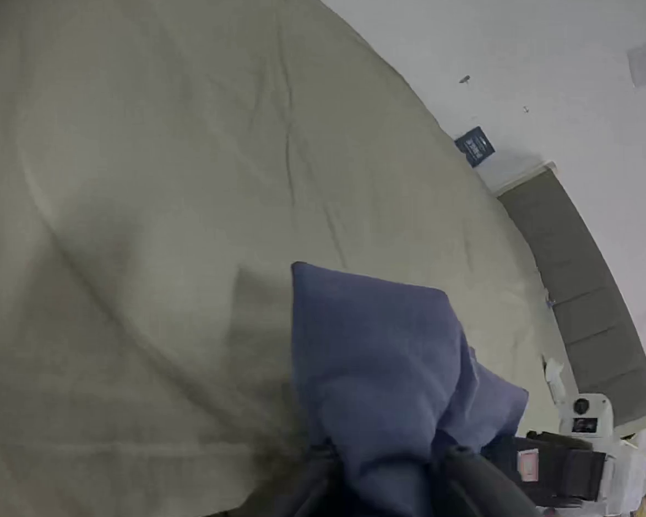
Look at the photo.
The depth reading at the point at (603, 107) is 0.923 meters.
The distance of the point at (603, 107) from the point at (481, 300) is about 1.356 meters.
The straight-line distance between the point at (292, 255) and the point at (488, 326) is 0.356 meters.
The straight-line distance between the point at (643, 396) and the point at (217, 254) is 1.203 meters.
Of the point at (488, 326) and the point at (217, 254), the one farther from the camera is the point at (488, 326).
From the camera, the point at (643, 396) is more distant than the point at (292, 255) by 0.351 meters.
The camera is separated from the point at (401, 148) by 0.482 meters.
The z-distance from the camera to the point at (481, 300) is 0.439 meters.
